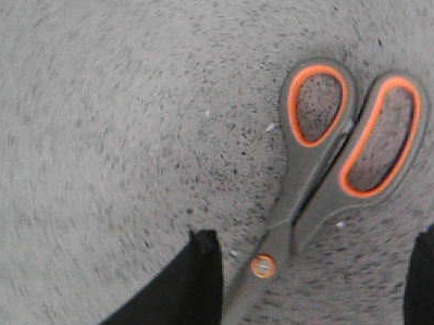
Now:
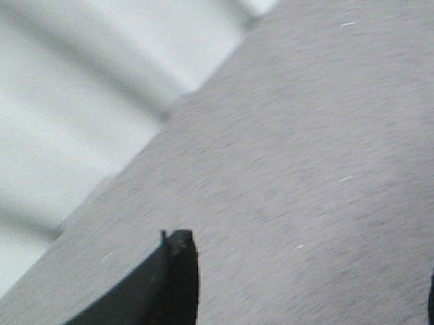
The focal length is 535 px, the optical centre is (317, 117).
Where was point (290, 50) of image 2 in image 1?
out of view
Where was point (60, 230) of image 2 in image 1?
out of view
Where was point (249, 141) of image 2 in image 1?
out of view
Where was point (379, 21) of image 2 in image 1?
out of view
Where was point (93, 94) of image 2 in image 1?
out of view
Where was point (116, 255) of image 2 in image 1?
out of view
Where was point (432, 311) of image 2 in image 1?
on the gripper
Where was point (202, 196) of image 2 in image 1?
out of view
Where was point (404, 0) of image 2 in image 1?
out of view
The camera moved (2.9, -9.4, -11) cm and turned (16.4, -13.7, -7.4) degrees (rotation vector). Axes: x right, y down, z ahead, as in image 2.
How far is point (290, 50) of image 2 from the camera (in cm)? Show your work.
In image 1: out of view, so can't triangulate
Estimated depth ≈ 54.3 cm
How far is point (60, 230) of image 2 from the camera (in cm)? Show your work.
In image 1: out of view, so can't triangulate
Estimated depth ≈ 52.9 cm
